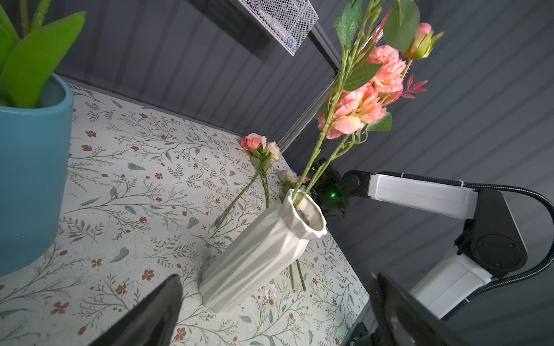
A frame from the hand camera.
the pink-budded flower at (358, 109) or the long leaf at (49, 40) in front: long leaf
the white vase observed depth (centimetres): 25.2
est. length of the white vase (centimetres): 24.5
